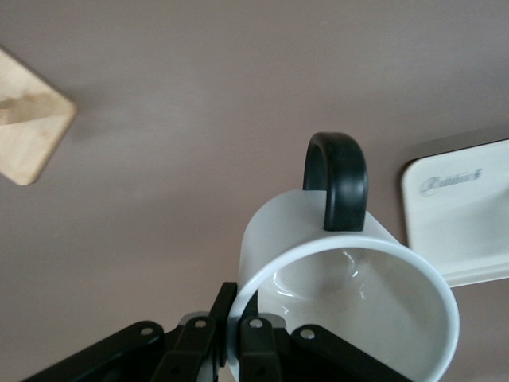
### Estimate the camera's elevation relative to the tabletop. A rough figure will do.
46 cm.

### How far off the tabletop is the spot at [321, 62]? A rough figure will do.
0 cm.

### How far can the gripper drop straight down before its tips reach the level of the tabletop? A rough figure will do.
32 cm.

